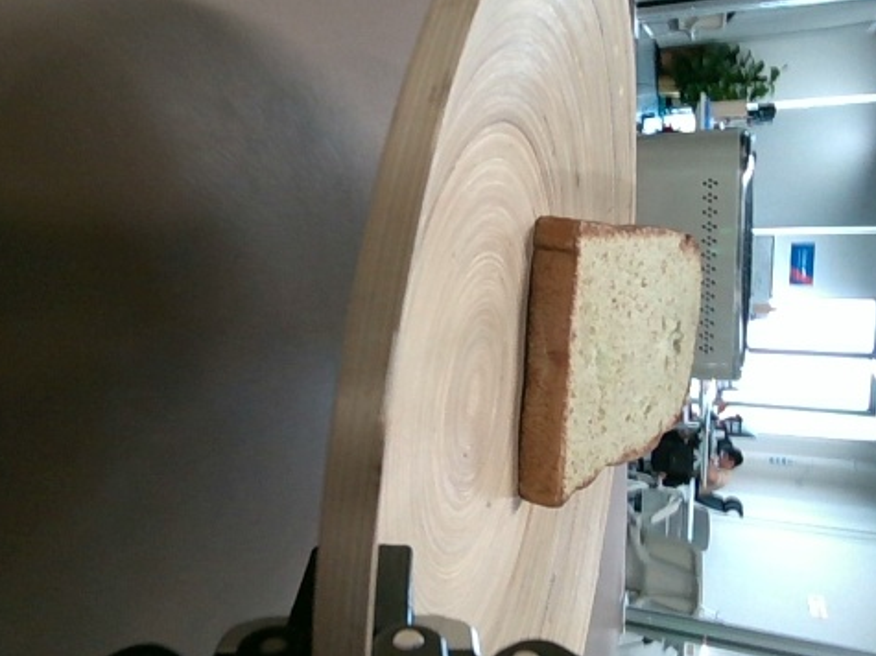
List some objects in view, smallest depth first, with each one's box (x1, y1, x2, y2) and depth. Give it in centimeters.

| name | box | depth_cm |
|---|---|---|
| bread slice | [518, 217, 703, 507] | 29.8 |
| gray metal box | [636, 129, 754, 381] | 66.8 |

